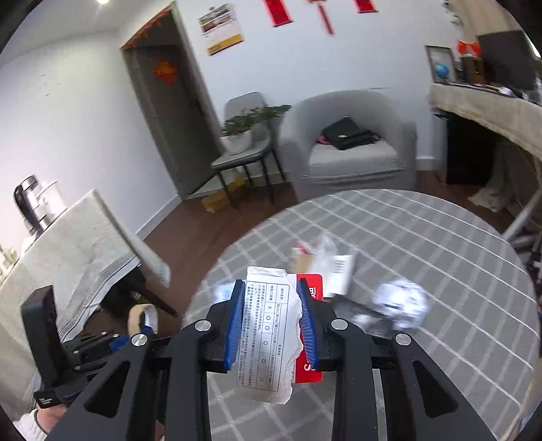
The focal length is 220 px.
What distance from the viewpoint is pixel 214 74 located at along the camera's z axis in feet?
4.75

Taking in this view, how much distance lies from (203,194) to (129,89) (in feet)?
5.02

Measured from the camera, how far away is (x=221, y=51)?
51.48 inches

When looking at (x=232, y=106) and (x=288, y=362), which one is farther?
(x=232, y=106)

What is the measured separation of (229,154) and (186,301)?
3.348 feet

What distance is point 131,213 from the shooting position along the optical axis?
1778mm

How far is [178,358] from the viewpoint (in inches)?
2.20

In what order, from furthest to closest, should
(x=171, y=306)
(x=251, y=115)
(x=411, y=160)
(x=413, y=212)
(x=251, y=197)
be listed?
(x=251, y=197)
(x=251, y=115)
(x=171, y=306)
(x=411, y=160)
(x=413, y=212)

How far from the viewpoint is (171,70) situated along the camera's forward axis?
201.8 centimetres

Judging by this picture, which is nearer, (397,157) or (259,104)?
(397,157)

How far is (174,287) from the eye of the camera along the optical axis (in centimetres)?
113.6

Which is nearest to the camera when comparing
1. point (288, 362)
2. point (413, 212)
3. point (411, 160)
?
point (288, 362)

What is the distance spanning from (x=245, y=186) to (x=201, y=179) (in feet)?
3.29

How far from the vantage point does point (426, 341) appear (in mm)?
142

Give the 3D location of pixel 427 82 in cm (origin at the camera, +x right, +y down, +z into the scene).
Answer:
(112.3, -100.6, 99.0)

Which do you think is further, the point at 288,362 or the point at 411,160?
the point at 411,160

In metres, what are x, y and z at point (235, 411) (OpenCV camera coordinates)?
(-0.034, 0.181, 0.143)

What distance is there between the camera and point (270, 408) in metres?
0.14

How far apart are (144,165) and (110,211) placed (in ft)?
5.53

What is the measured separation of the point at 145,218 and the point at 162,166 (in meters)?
0.63

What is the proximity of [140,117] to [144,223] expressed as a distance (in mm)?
1146

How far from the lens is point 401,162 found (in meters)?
0.90

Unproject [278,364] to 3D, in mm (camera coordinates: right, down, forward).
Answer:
(4, 71, 90)
